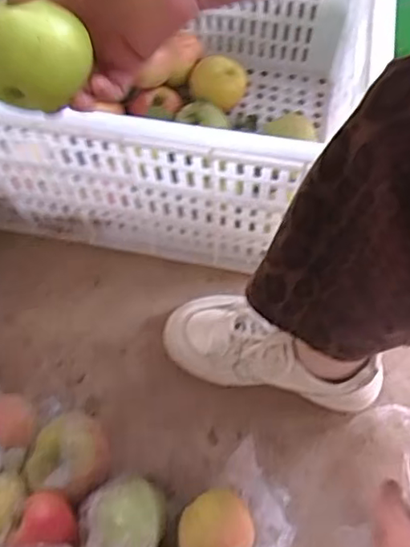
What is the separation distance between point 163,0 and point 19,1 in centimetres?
7.9

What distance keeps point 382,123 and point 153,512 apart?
17.27 inches

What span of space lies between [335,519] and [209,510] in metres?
0.137

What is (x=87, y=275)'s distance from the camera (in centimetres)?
73.0

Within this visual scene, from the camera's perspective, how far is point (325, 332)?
21.08 inches

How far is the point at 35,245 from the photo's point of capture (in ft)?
2.427

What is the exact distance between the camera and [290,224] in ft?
1.451

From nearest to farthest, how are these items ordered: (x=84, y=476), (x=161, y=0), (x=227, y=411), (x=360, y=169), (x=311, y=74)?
(x=161, y=0)
(x=360, y=169)
(x=84, y=476)
(x=227, y=411)
(x=311, y=74)

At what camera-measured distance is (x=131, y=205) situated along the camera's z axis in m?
0.642

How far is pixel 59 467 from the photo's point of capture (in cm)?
60.6

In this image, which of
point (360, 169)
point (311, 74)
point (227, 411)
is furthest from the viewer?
point (311, 74)

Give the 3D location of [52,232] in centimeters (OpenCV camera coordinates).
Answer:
(-19.4, -5.6, 73.8)

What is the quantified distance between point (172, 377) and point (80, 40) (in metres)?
0.463

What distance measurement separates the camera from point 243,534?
1.926 feet

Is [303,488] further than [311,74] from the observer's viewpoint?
No

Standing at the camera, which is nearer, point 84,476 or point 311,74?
point 84,476

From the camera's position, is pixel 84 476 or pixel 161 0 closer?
pixel 161 0

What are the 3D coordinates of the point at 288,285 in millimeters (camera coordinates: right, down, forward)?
(70, 8, 496)

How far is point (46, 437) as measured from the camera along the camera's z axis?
0.618 meters

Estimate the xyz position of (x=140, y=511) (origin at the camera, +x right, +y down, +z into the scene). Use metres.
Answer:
(-0.059, 0.212, 0.587)

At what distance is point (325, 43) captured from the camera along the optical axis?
0.778 m

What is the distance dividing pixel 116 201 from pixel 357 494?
15.48 inches
